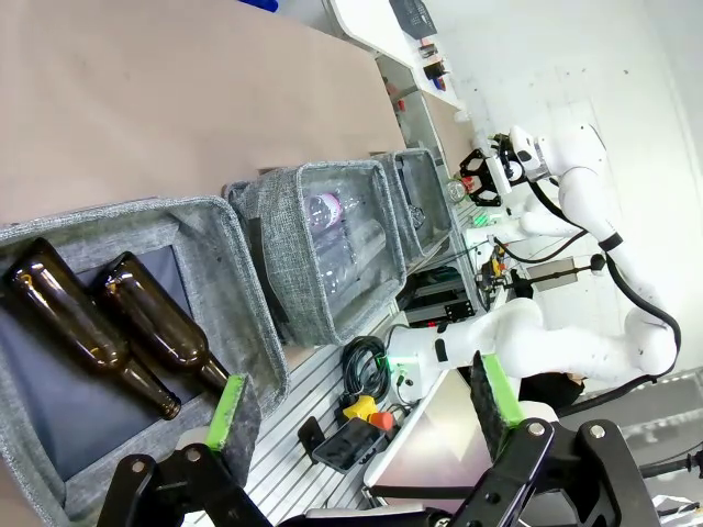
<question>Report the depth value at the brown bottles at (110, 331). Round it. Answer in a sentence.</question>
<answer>The distance from the camera to the brown bottles at (110, 331) comes out to 11 inches.</answer>
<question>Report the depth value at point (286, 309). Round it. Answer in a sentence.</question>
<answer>The distance from the camera to point (286, 309) comes out to 18 inches.</answer>
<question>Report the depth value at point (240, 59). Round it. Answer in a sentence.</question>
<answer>The distance from the camera to point (240, 59) comes out to 22 inches.</answer>
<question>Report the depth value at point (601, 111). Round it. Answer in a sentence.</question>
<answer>The distance from the camera to point (601, 111) comes out to 106 inches.</answer>
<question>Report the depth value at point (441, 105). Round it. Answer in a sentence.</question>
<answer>The distance from the camera to point (441, 105) comes out to 78 inches.</answer>
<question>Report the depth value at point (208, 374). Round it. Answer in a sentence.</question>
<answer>The distance from the camera to point (208, 374) comes out to 15 inches.</answer>
